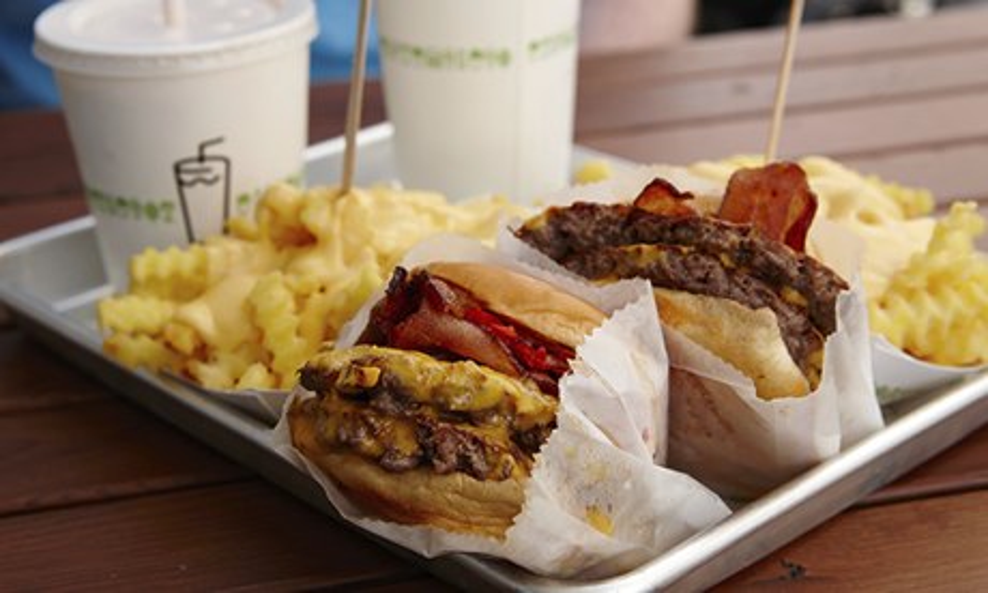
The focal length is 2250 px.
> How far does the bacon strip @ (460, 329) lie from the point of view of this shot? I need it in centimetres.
71.8 centimetres
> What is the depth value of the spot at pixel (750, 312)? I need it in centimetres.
74.2 centimetres
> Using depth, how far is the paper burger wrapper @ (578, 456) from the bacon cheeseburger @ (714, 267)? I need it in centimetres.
9.7 centimetres
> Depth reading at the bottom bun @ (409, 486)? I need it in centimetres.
69.1 centimetres
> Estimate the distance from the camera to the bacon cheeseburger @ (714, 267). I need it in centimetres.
75.3 centimetres
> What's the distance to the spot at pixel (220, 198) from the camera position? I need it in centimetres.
94.8 centimetres
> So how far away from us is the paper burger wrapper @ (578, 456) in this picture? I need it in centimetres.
69.3 centimetres
